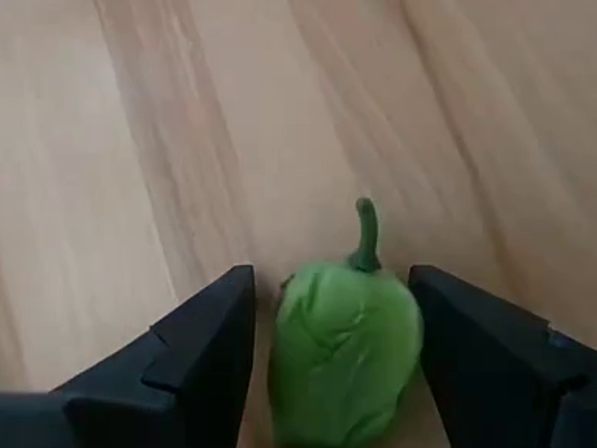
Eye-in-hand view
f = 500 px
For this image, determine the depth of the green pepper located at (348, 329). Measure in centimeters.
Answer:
8.4 cm
